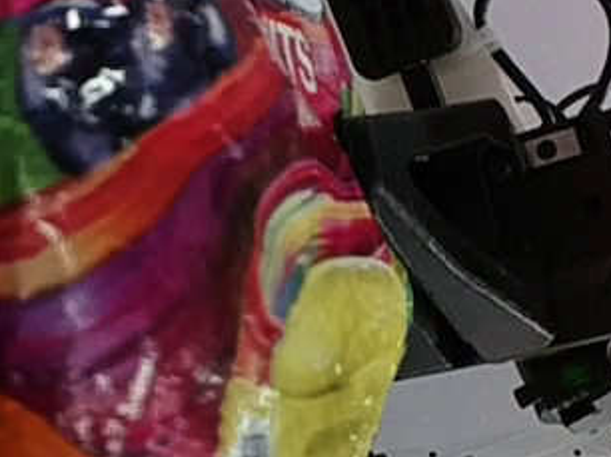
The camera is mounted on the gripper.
### Compute the depth of the bag near (102, 288) in camera coordinates. [mm] No need to be exact.
45mm

### Based on this photo, what's the distance between the spot at (598, 56) and the bag near (102, 288), in mm? No need to be exact.
625mm

### Tell me which of the spot at (330, 130) and the spot at (364, 356) sits nearer to the lens.
the spot at (364, 356)

### Farther one, the spot at (416, 48) or the spot at (550, 448)?
the spot at (550, 448)

